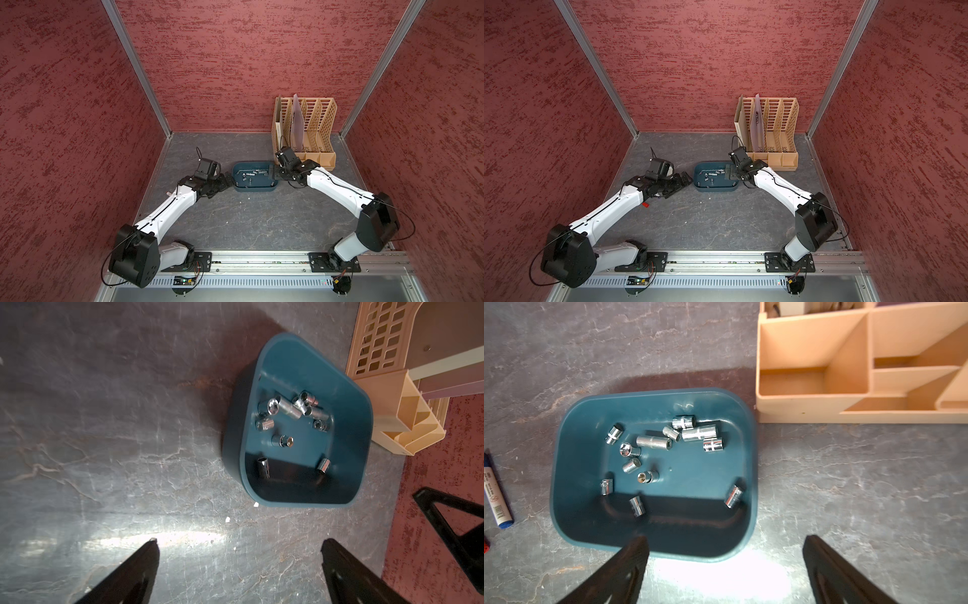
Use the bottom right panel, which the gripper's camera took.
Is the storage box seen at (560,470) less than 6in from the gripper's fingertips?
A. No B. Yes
A
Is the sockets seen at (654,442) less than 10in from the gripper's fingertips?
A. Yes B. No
A
